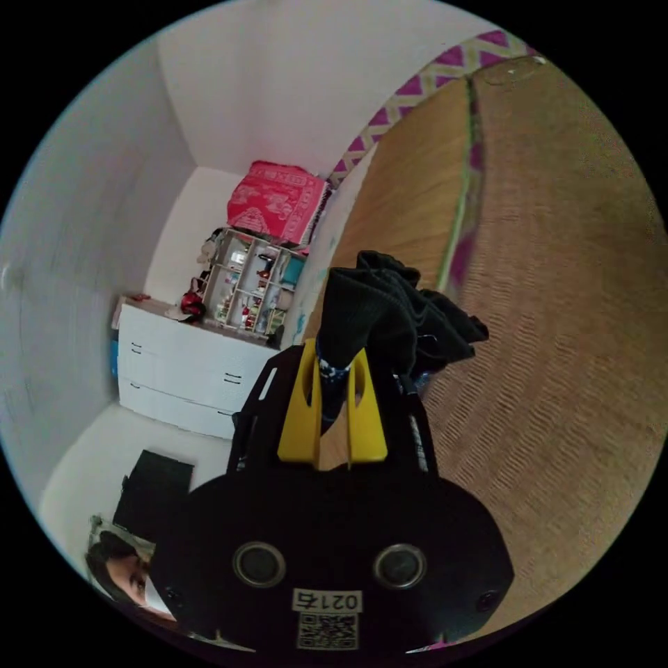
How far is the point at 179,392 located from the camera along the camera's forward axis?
5.791 feet

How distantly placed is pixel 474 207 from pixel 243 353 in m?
2.144

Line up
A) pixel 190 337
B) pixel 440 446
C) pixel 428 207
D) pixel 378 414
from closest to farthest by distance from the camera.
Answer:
pixel 378 414 → pixel 440 446 → pixel 428 207 → pixel 190 337

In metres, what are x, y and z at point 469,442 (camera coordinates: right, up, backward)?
(0.186, -0.143, -0.212)

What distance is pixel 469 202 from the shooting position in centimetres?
29.7

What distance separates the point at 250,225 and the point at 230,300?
93.1 centimetres

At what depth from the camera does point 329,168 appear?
1546mm

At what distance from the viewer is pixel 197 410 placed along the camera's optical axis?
1877mm

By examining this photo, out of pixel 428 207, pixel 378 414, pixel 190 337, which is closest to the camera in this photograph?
pixel 378 414

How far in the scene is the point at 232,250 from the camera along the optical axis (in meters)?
2.116

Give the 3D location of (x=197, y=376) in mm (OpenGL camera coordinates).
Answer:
(-1521, -396, -1823)

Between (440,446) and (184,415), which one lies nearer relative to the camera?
(440,446)

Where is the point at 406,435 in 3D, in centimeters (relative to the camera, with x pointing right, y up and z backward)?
(2.6, -3.5, -6.4)

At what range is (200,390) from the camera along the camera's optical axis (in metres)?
1.857

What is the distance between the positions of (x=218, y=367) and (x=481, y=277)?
226.6 cm

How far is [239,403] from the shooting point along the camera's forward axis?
2049mm

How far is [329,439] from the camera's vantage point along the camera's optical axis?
0.572m

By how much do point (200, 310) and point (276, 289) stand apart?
96.8 centimetres

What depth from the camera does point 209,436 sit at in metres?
1.979

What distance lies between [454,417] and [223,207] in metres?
2.993

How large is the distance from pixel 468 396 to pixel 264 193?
2442 millimetres

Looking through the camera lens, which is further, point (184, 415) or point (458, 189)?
point (184, 415)
